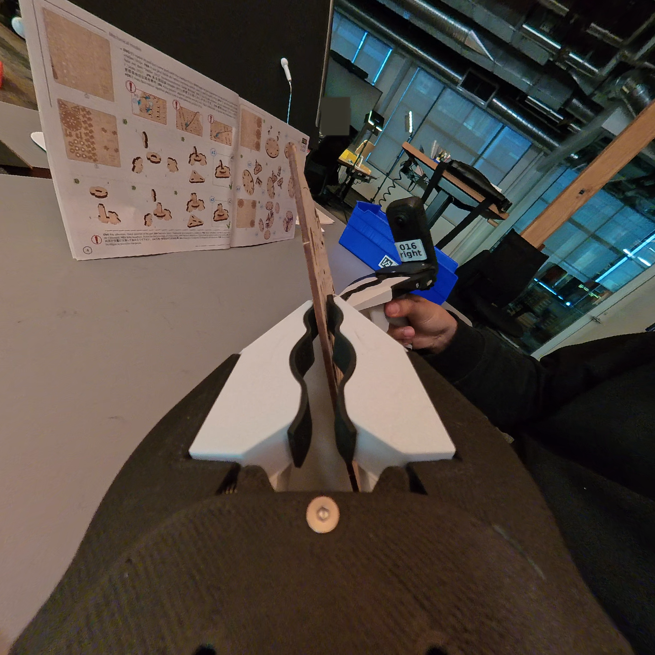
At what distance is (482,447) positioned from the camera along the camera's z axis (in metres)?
0.066

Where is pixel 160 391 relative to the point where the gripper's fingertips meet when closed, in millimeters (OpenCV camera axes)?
(-115, 58, 36)

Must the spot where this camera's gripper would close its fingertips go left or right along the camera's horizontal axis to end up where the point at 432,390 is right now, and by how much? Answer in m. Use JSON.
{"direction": "right", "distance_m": 0.031}

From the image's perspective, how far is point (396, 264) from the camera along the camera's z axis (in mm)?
631

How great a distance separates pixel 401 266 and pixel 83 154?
330 millimetres

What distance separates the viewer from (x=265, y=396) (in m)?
0.079

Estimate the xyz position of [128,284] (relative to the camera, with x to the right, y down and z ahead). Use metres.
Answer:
(-0.174, -0.038, 0.241)

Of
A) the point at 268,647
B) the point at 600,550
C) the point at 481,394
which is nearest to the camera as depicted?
the point at 268,647

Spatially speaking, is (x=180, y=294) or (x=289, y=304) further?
(x=289, y=304)

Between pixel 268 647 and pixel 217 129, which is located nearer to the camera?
pixel 268 647

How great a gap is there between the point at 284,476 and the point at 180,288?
20.2 centimetres

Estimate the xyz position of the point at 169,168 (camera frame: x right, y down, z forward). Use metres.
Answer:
(-0.157, -0.158, 0.273)

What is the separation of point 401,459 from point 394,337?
28.4cm

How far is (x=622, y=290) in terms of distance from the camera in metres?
3.068

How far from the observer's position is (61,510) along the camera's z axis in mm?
126

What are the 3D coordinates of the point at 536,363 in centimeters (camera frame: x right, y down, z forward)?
(32.4, 5.6, 42.6)

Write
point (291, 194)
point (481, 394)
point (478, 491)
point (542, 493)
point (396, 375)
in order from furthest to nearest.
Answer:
1. point (291, 194)
2. point (481, 394)
3. point (542, 493)
4. point (396, 375)
5. point (478, 491)

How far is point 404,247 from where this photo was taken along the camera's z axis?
367 mm

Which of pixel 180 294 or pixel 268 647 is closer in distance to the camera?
pixel 268 647

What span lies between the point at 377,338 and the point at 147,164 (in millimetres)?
286

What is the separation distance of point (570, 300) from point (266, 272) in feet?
18.662

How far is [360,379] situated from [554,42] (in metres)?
5.129

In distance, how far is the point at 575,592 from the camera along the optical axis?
1.75 inches

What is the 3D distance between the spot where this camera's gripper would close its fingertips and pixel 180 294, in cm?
18.3

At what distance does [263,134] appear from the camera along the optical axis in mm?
363

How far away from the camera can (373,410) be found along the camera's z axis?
75mm

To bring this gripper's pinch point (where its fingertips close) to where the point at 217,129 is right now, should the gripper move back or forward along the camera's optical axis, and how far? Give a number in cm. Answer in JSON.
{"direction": "forward", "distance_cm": 14.6}
